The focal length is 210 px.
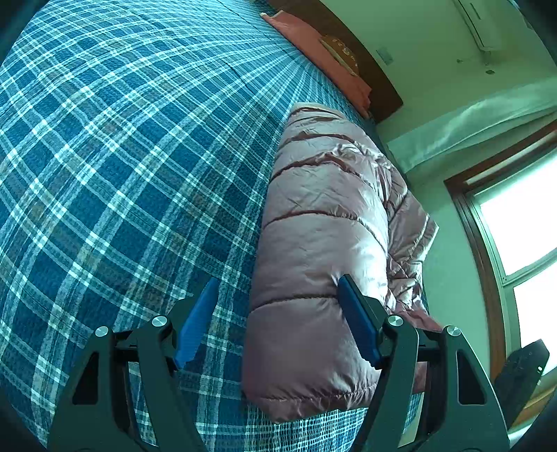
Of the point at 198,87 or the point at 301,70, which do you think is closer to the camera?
the point at 198,87

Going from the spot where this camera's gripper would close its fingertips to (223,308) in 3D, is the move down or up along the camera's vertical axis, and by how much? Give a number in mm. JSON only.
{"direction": "down", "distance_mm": 28}

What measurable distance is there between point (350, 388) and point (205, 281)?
121mm

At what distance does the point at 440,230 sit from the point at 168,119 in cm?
111.4

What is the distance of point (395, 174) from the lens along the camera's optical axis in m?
0.26

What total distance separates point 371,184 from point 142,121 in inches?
9.01

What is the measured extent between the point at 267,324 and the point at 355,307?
5.5cm

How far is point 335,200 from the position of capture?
0.526 feet

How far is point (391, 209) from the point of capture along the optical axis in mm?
241

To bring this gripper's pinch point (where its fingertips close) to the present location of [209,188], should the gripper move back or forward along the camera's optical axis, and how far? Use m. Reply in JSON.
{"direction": "forward", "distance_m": 0.050}

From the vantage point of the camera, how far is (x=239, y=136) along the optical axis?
9.30 inches

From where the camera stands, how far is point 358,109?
1.20m

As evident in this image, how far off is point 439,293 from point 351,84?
130.8 cm

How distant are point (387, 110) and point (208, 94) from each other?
6.160 ft

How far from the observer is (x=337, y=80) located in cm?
106.2

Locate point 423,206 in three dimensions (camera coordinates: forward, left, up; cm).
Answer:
(95.8, -77.2, 10.6)

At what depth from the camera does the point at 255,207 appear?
0.706 ft

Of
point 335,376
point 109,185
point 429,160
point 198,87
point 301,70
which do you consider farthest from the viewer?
point 429,160

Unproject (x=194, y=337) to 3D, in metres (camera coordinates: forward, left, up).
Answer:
(0.071, 0.033, -0.044)

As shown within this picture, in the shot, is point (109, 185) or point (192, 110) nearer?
point (109, 185)

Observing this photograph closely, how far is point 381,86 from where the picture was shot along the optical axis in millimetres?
1375

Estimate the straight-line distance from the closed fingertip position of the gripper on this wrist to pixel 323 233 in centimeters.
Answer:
4.5

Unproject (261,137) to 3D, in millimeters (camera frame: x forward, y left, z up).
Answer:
(270, 25, 119)

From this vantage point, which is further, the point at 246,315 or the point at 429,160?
the point at 429,160

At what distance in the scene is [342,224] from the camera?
0.15 meters

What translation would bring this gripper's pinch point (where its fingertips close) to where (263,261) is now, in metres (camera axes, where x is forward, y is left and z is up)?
(0.021, 0.012, 0.010)

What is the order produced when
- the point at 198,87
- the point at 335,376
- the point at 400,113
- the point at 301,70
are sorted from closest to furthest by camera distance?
the point at 335,376
the point at 198,87
the point at 301,70
the point at 400,113
